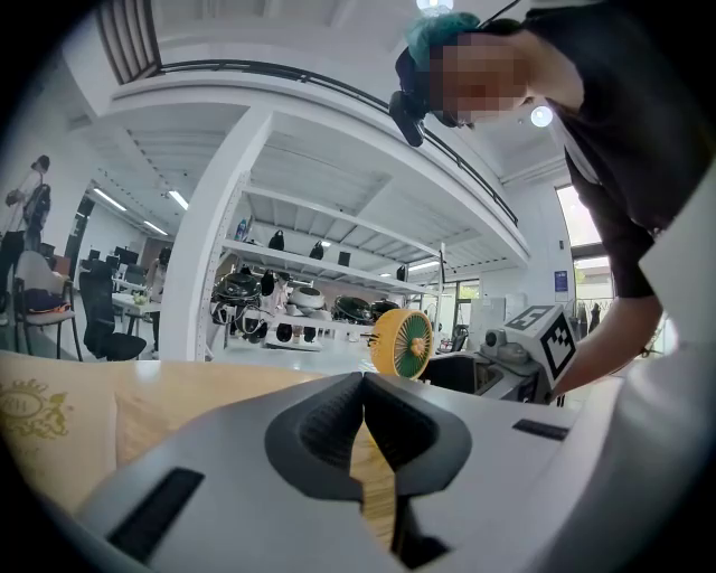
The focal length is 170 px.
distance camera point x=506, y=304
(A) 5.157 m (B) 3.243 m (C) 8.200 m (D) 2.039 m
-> (B)
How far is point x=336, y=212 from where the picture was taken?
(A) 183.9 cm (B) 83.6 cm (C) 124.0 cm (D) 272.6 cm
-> (C)
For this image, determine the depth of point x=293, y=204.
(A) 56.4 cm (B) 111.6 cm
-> (B)
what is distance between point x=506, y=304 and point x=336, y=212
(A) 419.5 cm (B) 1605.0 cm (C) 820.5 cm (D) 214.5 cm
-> (A)
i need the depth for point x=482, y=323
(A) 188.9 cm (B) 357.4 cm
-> (B)
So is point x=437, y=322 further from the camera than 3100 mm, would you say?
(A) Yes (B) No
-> (B)
